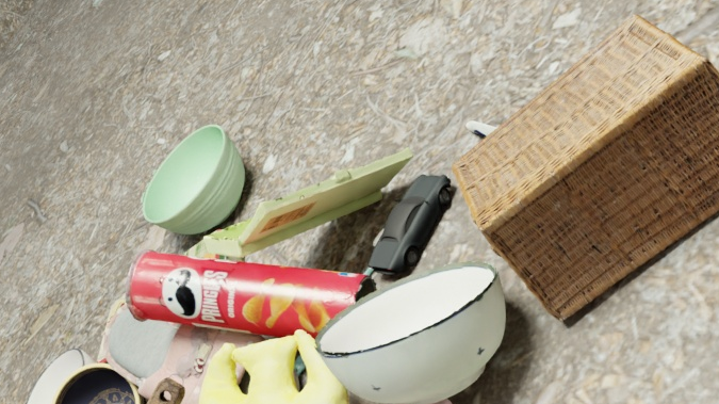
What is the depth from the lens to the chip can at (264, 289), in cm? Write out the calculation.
Opposite edges: (133, 264), (372, 289)
Actual size parallel to the image plane ≈ 22.8 cm
Size in the image = √((372 − 133)² + (289 − 264)²) = 240 px
Focal length ≈ 980 px
Distance from the camera = focal length × actual size / size in the image = 980 × 22.8 / 240 = 93.1 cm
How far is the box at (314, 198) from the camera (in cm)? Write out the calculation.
Opposite edges: (187, 254), (409, 160)
Actual size parallel to the image plane ≈ 23.7 cm
Size in the image = √((409 − 187)² + (254 − 160)²) = 241 px
Distance from the camera = focal length × actual size / size in the image = 980 × 23.7 / 241 = 96.4 cm
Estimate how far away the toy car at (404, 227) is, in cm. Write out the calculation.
Opposite edges: (440, 175), (383, 274)
Actual size parallel to the image plane ≈ 10.8 cm
Size in the image = √((440 − 383)² + (274 − 175)²) = 114 px
Distance from the camera = focal length × actual size / size in the image = 980 × 10.8 / 114 = 92.8 cm
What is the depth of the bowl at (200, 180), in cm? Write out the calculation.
Opposite edges: (226, 132), (148, 222)
Actual size parallel to the image plane ≈ 15.1 cm
Size in the image = √((226 − 148)² + (222 − 132)²) = 119 px
Distance from the camera = focal length × actual size / size in the image = 980 × 15.1 / 119 = 124.4 cm
